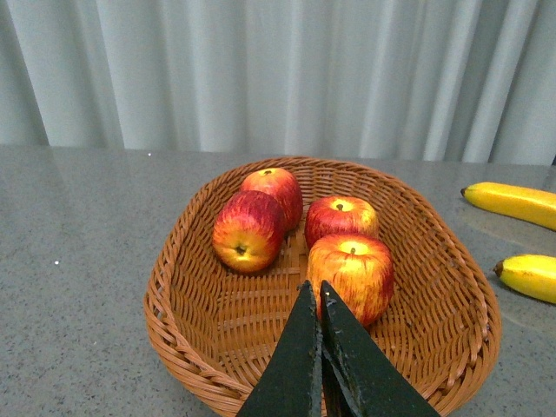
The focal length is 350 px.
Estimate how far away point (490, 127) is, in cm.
61.1
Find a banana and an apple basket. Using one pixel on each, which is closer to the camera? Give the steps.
Banana: at (530, 274), depth ~ 31.7 cm
Apple basket: at (217, 319), depth ~ 28.0 cm
Depths: 28.0 < 31.7
Answer: apple basket
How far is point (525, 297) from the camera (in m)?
0.329
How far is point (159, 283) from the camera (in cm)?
24.4
